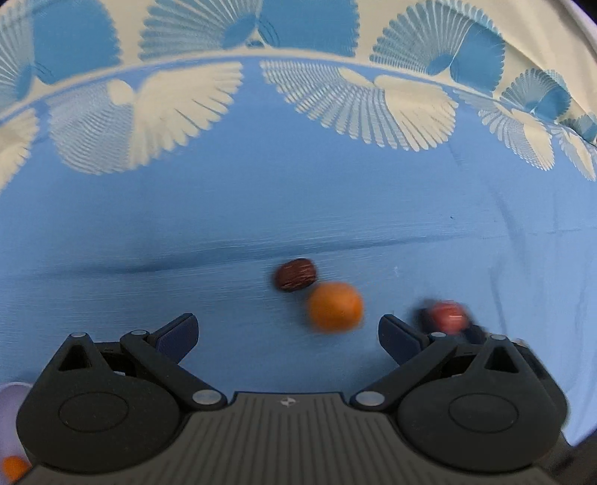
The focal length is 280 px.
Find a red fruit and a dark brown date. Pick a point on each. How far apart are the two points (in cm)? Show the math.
Red fruit: pixel (448, 316), depth ≈ 18.5 cm
Dark brown date: pixel (296, 274), depth ≈ 19.7 cm
Difference in the image plane ≈ 12.3 cm
Depth difference = 19.7 − 18.5 = 1.2 cm
Straight-line distance = √(difference in the image plane² + depth difference²) = √(12.3² + 1.2²) = 12.4 cm
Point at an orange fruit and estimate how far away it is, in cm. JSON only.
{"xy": [335, 307], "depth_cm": 17.7}
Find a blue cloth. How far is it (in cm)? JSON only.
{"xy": [261, 209], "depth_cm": 22.8}
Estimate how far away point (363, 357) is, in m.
0.19
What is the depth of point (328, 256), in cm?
21.8
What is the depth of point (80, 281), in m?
0.19
